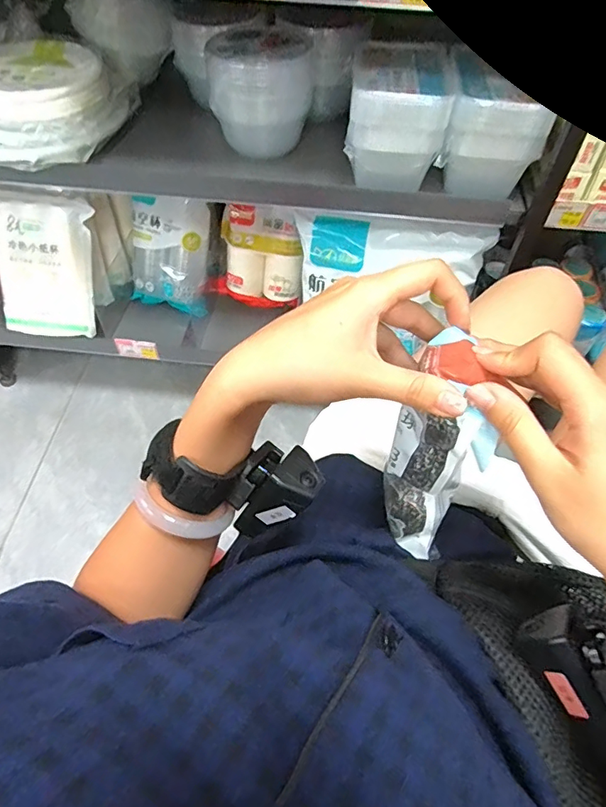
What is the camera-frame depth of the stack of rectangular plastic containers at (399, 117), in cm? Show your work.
Opposite edges: (399, 42), (399, 191)
Real size across the view ~ 19.2 cm
Apparent size = 191 - 42 = 149 px
Focal length ~ 500 px
Depth = focal length * real size / apparent size = 500 * 19.2 / 149 = 64.4 cm
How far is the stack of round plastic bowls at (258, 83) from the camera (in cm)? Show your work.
Opposite edges: (258, 25), (258, 159)
Real size across the view ~ 18.3 cm
Apparent size = 159 - 25 = 134 px
Depth = focal length * real size / apparent size = 500 * 18.3 / 134 = 68.3 cm
